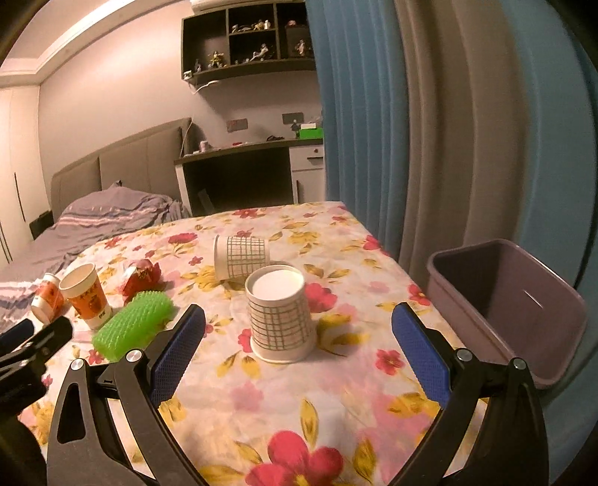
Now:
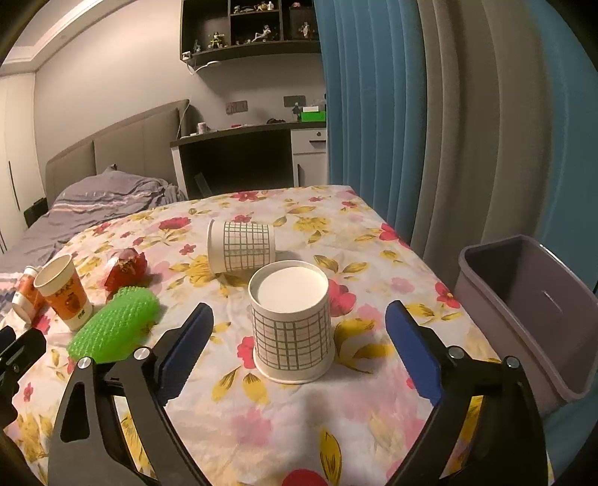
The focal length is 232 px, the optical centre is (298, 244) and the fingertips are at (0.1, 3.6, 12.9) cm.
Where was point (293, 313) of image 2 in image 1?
[277, 301]
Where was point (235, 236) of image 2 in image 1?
[236, 248]
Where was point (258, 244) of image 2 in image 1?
[255, 255]
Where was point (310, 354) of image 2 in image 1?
[292, 336]
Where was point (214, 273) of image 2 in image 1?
[219, 279]
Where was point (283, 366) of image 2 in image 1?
[272, 346]
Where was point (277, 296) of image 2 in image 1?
[266, 289]
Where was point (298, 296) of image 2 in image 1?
[281, 289]
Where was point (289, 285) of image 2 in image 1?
[276, 282]
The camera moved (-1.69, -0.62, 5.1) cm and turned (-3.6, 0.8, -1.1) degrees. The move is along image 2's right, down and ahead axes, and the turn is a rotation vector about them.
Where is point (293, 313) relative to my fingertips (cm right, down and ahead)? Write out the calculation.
Same point in image 1: (277, 301)
Lens distortion: small
Without the rotation = (277, 301) rotated by (3.6, -0.8, 1.1) degrees = (273, 285)
Parallax in y = 285 - 313 = -28 px
Pixels from centre = 285 - 244 = 41 px
Depth = (focal length × move down - pixels from centre × move ahead) / parallax = (232 × (-0.62) - 41 × 5.1) / (-28) = (-143.84 - 209.1) / (-28) = -352.94 / (-28) = 12.6 cm
Right of the camera ≈ -0.3 cm
Down from the camera ≈ 3.9 cm
From the fingertips = (right, down, depth) - fingertips = (-0.3, 3.9, 12.6) - (0.1, 3.6, 12.9) = (-0.4, 0.3, -0.3) cm
Between the fingers? yes
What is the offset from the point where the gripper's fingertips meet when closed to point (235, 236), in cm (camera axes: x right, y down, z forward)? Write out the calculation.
Same point in image 1: (236, 248)
Lens distortion: small
Without the rotation = (236, 248) rotated by (3.6, -0.8, 1.1) degrees = (233, 232)
Parallax in y = 232 - 236 = -4 px, too small to triangulate
Depth by eye ≈ 24.7 cm
Right of the camera ≈ -6.9 cm
Down from the camera ≈ -0.9 cm
From the fingertips = (right, down, depth) - fingertips = (-6.9, -0.9, 24.7) - (0.1, 3.6, 12.9) = (-7.0, -4.5, 11.8) cm
Between the fingers? no
